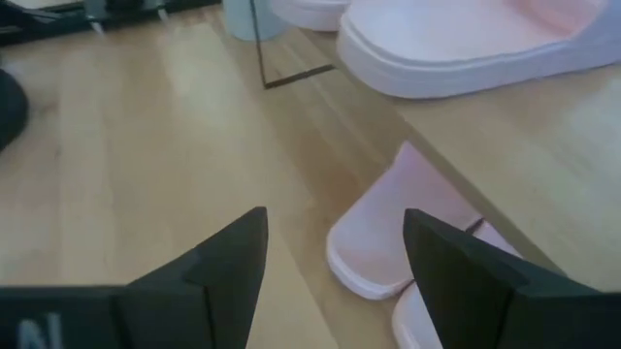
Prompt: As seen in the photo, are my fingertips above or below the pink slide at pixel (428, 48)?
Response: below

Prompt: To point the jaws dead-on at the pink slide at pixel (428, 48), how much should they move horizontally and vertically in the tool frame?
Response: right: 5.8 centimetres, up: 6.0 centimetres

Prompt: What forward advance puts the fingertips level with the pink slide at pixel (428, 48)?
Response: 9.6 centimetres

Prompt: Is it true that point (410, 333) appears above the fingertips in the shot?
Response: no

